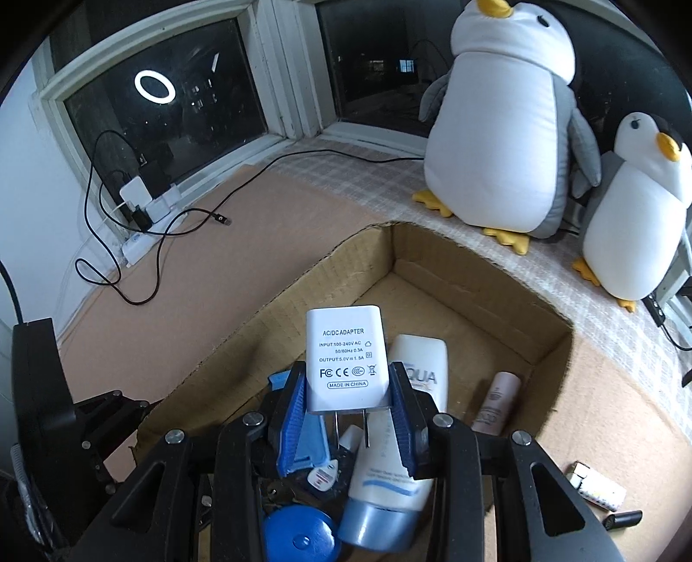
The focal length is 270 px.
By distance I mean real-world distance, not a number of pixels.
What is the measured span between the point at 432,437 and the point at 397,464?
7.2cm

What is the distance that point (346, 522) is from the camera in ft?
0.366

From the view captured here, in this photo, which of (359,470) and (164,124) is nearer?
(359,470)

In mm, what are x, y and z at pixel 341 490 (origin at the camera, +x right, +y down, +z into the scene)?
(-3, 116, 132)

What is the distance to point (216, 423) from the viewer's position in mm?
175

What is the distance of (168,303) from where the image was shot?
0.885ft

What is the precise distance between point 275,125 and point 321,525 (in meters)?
0.642

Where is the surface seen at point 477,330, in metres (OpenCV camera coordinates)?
(0.104, 0.024, 0.196)

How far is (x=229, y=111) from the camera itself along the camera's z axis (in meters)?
0.404

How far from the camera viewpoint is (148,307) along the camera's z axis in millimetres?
273

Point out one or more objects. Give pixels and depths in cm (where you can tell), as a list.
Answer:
- round blue tape measure (299, 538)
- short black cylinder (624, 519)
- blue cap (380, 525): 10.6 cm
- blue plastic stand (309, 445): 14.7 cm
- slim pink tube (495, 404): 14.3 cm
- cardboard box (437, 255): 19.4 cm

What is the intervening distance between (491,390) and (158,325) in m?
0.334

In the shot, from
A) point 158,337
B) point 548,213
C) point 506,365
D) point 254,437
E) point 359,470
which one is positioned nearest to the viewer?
point 254,437

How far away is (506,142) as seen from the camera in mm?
178

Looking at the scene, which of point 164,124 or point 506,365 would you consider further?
point 164,124

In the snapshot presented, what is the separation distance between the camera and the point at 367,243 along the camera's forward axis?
8.06 inches

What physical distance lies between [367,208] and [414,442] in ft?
0.929

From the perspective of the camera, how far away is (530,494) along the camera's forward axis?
0.040 metres
